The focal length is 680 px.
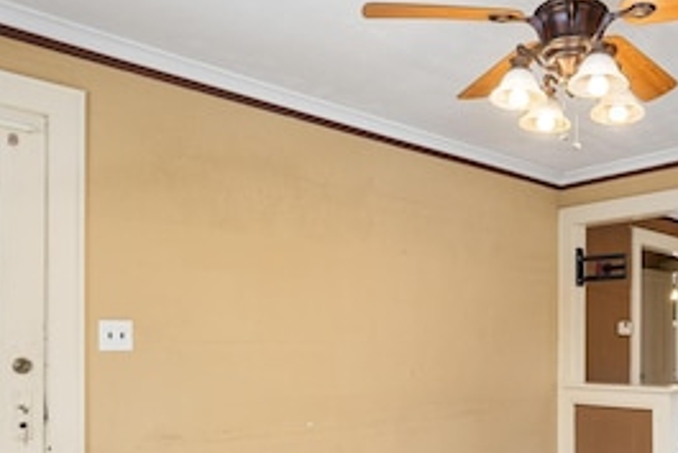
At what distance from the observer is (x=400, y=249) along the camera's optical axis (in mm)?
4111

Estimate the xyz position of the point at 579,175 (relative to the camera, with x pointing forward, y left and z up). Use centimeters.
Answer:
(486, -177, 38)

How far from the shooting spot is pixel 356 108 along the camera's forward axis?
3937 millimetres

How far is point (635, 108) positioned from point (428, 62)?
123 centimetres

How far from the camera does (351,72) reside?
3.45 meters

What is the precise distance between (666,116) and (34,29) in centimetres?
299

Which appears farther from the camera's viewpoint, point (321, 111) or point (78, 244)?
point (321, 111)

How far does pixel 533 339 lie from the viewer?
15.6 feet

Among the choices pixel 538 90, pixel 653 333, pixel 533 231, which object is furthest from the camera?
pixel 653 333

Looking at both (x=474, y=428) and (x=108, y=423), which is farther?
(x=474, y=428)

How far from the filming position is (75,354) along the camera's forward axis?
3031 millimetres

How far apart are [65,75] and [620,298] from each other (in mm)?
4184

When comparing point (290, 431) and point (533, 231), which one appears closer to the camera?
point (290, 431)

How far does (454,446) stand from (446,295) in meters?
0.97

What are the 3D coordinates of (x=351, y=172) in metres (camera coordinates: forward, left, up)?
(3.99, -0.11, 0.28)

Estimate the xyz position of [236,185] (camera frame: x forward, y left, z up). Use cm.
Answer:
(357, 45, 17)

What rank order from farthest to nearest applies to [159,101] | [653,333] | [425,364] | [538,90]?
[653,333], [425,364], [159,101], [538,90]

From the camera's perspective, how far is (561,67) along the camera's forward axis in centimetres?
219

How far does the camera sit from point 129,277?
3.22 meters

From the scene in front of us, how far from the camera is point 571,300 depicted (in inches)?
193

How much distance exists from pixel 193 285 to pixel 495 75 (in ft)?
5.67

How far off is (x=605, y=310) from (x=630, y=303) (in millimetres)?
241

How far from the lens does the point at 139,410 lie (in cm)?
314
